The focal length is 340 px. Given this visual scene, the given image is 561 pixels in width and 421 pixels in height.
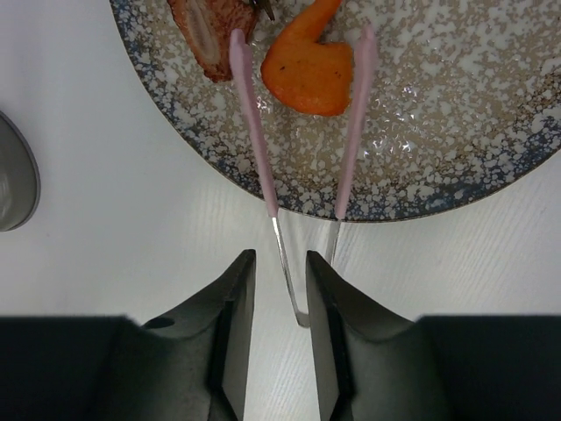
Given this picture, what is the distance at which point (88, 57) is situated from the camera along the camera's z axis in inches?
8.58

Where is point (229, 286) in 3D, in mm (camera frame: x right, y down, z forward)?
(-16, 21, 101)

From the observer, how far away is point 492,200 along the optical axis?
8.30 inches

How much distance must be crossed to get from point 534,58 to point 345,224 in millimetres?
136

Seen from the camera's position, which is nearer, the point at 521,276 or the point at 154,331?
the point at 154,331

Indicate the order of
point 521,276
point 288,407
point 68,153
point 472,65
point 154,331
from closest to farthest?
1. point 154,331
2. point 472,65
3. point 521,276
4. point 68,153
5. point 288,407

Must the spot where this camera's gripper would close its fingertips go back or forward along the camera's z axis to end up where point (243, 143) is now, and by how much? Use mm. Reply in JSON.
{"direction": "forward", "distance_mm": 64}

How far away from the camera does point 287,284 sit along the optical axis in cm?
25.5

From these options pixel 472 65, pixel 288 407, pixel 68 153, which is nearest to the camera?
pixel 472 65

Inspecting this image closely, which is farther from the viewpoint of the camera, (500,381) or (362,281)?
(362,281)

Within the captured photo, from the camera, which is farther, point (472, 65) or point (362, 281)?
point (362, 281)

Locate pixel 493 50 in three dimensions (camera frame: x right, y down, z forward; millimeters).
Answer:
(110, -85, 177)

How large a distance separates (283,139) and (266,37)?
5.8 centimetres

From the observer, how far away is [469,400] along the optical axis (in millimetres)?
30

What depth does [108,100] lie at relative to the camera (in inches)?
8.91

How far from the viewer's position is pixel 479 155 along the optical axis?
0.193 m

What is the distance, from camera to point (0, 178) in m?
0.239

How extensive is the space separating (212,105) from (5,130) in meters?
0.156

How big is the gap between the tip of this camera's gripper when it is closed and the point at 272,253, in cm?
9.9

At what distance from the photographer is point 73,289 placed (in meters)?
0.291

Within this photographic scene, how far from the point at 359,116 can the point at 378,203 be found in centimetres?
5.2

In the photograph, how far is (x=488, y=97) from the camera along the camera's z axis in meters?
0.185

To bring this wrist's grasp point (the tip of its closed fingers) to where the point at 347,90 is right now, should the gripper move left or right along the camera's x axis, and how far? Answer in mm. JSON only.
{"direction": "right", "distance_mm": 36}

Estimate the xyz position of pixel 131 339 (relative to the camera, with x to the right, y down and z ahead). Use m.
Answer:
(-0.016, 0.013, 0.036)

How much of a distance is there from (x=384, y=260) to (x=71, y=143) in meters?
0.235

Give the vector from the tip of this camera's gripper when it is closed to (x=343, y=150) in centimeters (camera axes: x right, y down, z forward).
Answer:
(3.7, -5.8, 5.8)

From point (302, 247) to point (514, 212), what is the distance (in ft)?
0.445
